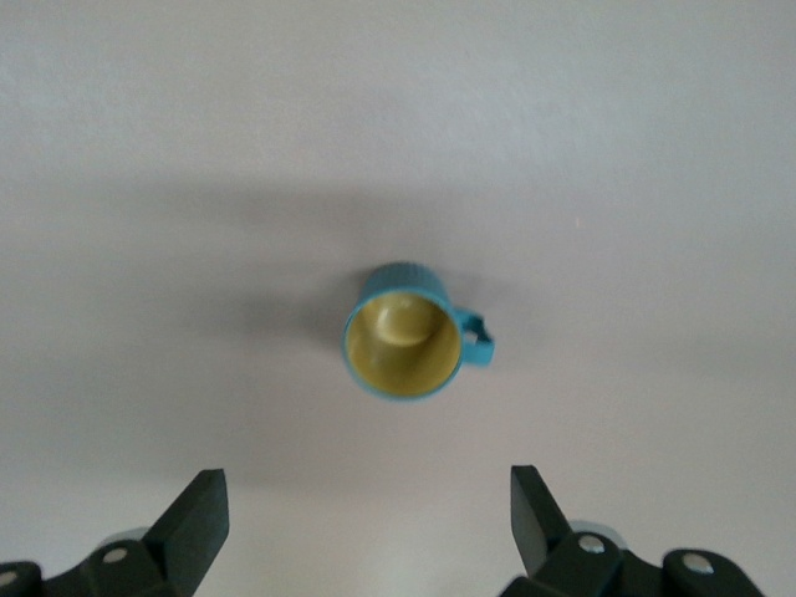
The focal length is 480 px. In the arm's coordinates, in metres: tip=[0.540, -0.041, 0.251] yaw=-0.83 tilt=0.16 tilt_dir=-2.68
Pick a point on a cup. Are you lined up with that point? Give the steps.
Cup: pixel (407, 341)
Spot straight below the gripper: (397, 297)
Offset right in the image ≈ 0.008 m
Offset up in the image ≈ -0.037 m
Image right, in the arm's axes = (cos(yaw), sin(yaw)) = (cos(-0.83), sin(-0.83)) = (0.675, -0.738)
Image up, in the arm's axes = (-sin(yaw), cos(yaw)) = (0.738, 0.675)
Move = offset right · image right + offset up · image up = 0.008 · (0.675, -0.738) + (-0.037) · (0.738, 0.675) = (-0.022, -0.031) m
New position = tip + move = (0.540, -0.041) + (-0.022, -0.031) = (0.518, -0.072) m
Length of the move = √((-0.022)² + (-0.031)²) = 0.038 m
Lined up (within 0.02 m)? 0.038 ≥ 0.02, so no
